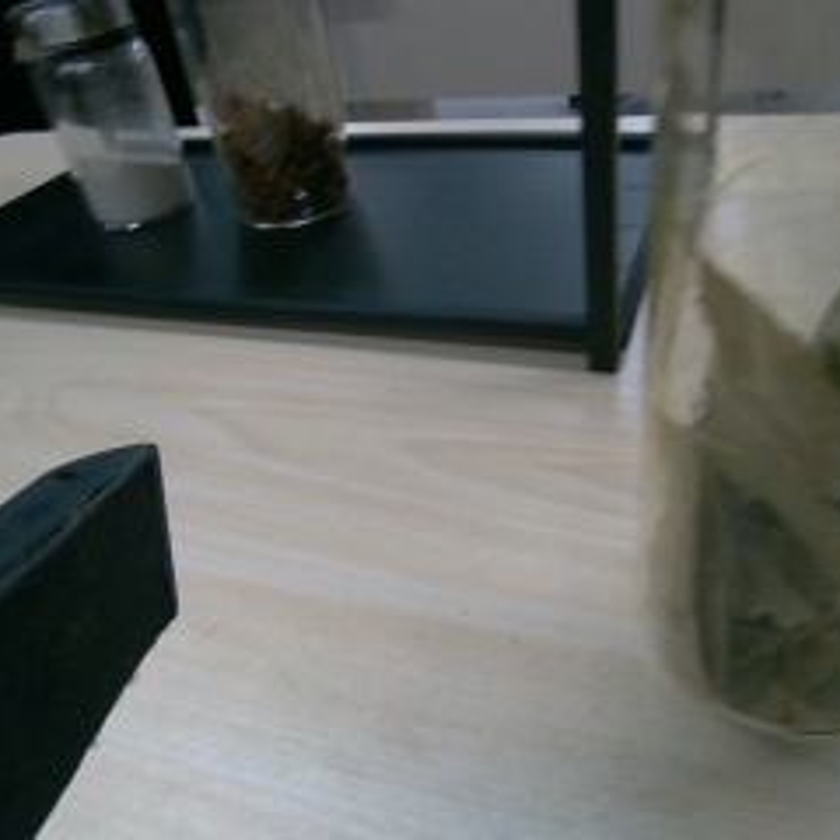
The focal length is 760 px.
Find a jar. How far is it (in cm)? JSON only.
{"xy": [82, 47], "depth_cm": 35.7}
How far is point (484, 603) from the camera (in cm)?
19.7
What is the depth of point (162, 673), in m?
0.191
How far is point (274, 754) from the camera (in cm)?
17.0
